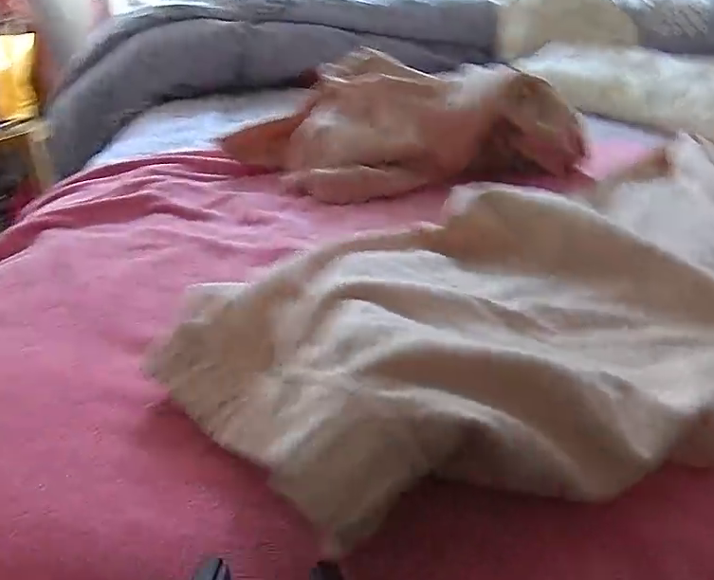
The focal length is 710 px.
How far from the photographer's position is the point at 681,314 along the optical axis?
28.0 centimetres

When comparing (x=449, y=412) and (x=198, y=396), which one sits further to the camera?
(x=198, y=396)

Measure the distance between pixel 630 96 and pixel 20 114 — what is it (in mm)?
1974

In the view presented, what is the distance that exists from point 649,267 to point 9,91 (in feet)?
7.56

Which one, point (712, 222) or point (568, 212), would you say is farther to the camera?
point (712, 222)

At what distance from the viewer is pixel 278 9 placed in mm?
1136

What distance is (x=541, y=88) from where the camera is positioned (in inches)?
20.74

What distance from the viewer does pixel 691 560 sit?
6.78 inches

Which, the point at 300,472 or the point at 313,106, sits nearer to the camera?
the point at 300,472

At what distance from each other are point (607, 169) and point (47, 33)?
231.7cm

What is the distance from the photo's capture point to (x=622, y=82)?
87.3 cm

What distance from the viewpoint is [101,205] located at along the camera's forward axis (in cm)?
48.5

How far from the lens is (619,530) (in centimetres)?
18.1

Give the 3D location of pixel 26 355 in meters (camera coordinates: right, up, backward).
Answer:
(-0.137, -0.024, -0.273)

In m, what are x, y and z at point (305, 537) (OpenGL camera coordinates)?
(-0.013, -0.065, -0.180)

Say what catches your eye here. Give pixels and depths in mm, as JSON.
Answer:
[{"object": "crumpled tan garment", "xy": [414, 126], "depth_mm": 518}, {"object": "cream garment", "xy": [502, 354], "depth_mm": 181}]

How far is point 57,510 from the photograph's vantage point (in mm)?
181

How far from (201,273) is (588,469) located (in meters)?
0.24
